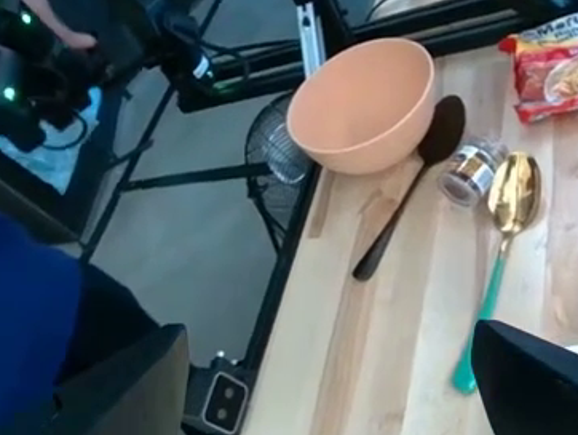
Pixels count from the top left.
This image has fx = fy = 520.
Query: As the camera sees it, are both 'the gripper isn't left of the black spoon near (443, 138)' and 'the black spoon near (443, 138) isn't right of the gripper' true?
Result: No.
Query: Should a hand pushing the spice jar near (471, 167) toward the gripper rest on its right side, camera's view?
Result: Yes.
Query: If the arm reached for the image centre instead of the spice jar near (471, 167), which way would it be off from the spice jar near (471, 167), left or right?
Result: Left.
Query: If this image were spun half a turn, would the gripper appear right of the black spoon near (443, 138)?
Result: Yes.
